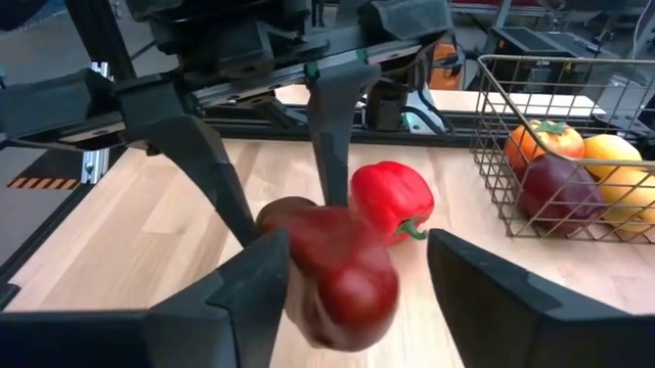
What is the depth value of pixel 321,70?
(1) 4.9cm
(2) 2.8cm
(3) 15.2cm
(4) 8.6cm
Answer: 3
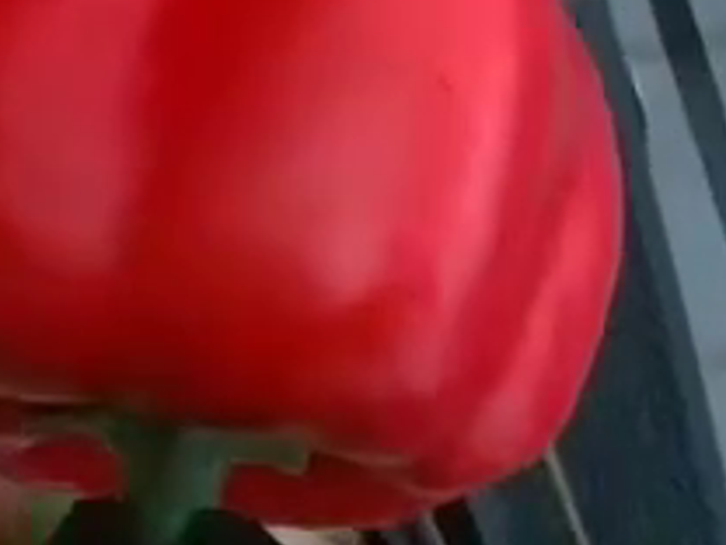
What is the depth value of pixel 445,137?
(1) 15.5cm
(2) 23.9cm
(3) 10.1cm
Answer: 3
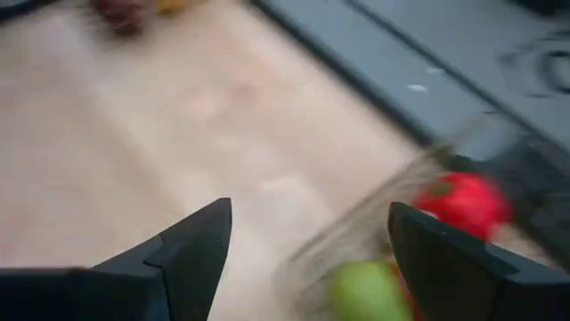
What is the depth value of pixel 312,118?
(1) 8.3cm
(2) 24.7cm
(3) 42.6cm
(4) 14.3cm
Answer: 3
